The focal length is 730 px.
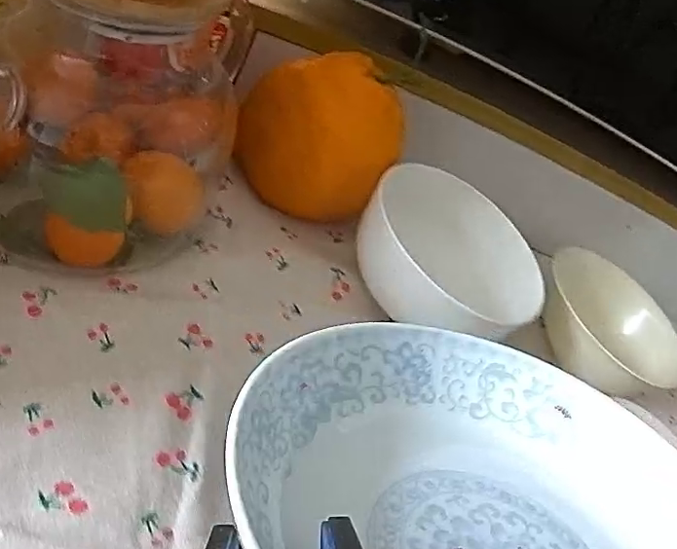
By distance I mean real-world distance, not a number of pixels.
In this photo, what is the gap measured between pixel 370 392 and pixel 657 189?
1.415 ft

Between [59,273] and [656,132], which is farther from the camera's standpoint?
[656,132]

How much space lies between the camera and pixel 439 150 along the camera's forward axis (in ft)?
1.67

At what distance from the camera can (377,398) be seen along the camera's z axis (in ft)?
0.70

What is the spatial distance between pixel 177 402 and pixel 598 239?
40.0 cm

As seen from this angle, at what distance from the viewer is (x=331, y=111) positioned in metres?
0.38

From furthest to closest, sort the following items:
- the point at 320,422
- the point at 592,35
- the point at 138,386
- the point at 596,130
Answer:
1. the point at 596,130
2. the point at 592,35
3. the point at 138,386
4. the point at 320,422

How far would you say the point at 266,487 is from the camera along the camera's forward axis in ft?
0.55

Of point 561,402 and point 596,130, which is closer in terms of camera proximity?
point 561,402

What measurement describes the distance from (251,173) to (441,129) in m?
0.16

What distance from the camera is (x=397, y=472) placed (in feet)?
0.66

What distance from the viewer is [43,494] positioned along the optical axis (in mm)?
231

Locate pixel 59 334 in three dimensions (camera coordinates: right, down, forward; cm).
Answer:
(-11.4, 2.3, 28.3)

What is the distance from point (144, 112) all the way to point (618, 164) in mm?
384

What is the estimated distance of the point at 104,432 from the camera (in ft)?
0.86

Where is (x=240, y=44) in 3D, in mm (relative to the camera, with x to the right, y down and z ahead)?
(-54, -133, 400)

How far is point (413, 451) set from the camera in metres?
0.21

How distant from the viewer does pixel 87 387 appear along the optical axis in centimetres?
27.1

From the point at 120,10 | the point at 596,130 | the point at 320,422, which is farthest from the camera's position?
the point at 596,130

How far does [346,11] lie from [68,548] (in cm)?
39.9

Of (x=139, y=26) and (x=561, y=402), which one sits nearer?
(x=561, y=402)

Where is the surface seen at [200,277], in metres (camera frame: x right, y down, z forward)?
(-0.066, 0.001, 0.345)

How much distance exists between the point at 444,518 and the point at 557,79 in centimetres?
32.0
